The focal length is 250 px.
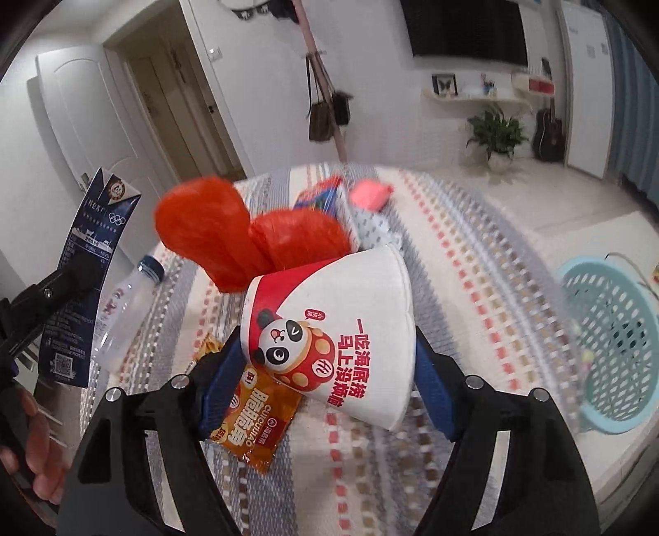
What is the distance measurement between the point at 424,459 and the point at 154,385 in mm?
240

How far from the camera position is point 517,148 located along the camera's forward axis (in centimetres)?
156.2

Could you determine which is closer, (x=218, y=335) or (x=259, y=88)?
(x=218, y=335)

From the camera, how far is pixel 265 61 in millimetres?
1163

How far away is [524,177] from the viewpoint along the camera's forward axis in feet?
4.68

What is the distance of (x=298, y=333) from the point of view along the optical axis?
9.7 centimetres

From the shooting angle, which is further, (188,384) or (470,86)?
(470,86)

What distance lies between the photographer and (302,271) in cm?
11.4

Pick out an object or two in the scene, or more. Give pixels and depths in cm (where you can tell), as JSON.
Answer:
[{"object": "orange snack wrapper", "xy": [251, 417], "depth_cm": 14.6}, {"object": "light blue plastic basket", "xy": [609, 354]}, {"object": "white paper cup", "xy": [341, 330], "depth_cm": 9.7}, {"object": "crumpled red bag", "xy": [246, 235], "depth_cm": 16.1}, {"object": "pink scrap", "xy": [370, 193], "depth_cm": 25.7}]

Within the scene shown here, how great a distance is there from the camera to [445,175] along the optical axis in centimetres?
164.0

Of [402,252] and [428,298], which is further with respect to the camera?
[402,252]

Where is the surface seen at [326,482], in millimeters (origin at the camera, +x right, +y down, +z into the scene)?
(-2, 132, 115)

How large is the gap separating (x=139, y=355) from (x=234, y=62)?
1728mm

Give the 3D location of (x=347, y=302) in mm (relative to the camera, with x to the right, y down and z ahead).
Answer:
(7, 14, 102)

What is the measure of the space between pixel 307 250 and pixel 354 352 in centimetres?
10.5

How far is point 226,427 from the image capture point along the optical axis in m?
0.14

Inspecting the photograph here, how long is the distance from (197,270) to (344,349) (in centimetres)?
25.4

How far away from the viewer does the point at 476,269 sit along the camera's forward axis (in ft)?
0.62
